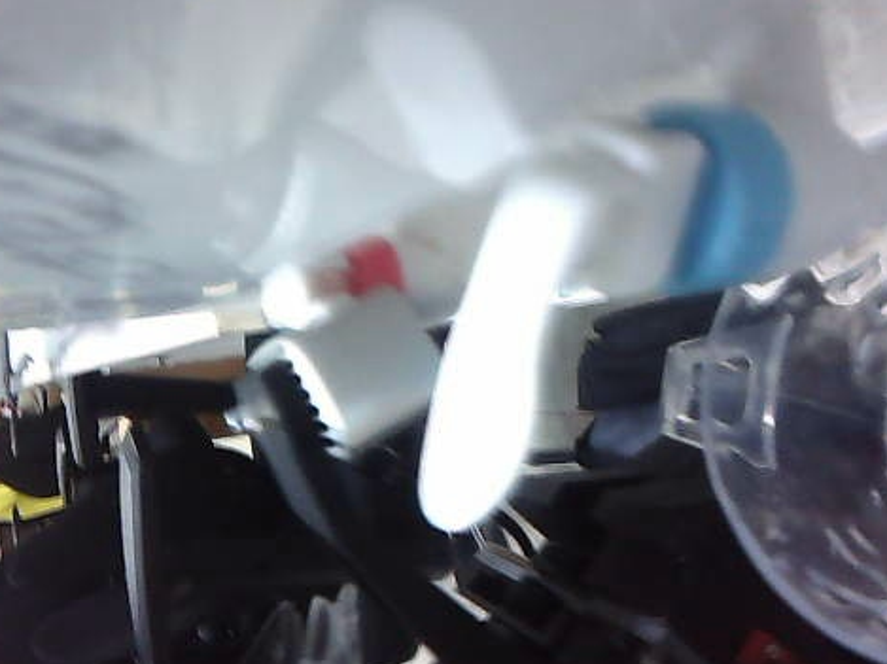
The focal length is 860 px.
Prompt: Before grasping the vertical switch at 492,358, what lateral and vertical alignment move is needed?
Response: right: 2.3 centimeters / up: 1.5 centimeters

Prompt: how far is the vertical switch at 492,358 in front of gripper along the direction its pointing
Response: 2.7 centimeters

